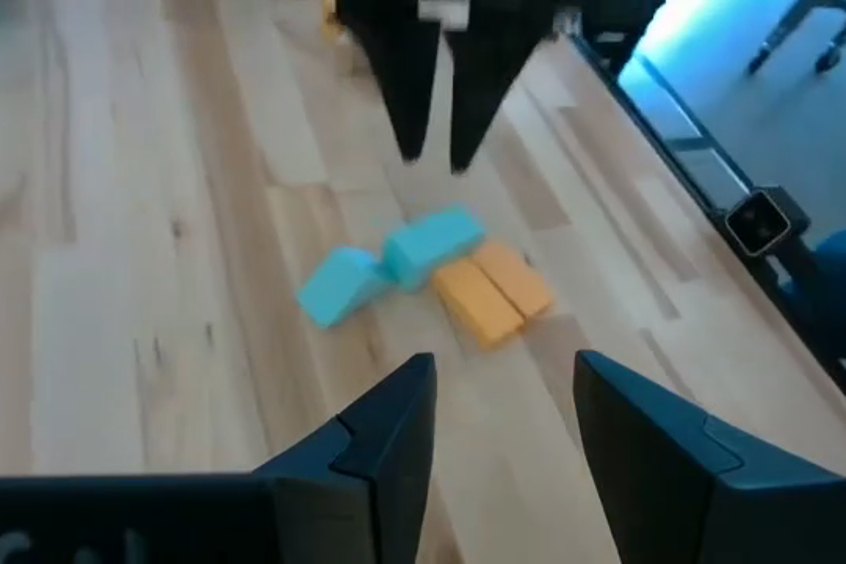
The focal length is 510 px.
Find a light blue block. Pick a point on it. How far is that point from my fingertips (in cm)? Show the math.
Where the fingertips would meet: pixel (505, 376), depth ≈ 11.0 cm
Light blue block: pixel (350, 279), depth ≈ 29.9 cm
Ahead = object depth − fingertip depth = 29.9 − 11.0 = 18.9 cm
Right of the fingertips ≈ -7.4 cm
Down from the fingertips ≈ -2.4 cm
Total distance = √(ahead² + right² + down²) = √(18.9² + (-7.4)² + (-2.4)²) = 20.4 cm
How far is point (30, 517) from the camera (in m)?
0.036
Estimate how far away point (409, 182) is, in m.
0.389
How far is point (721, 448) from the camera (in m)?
0.064
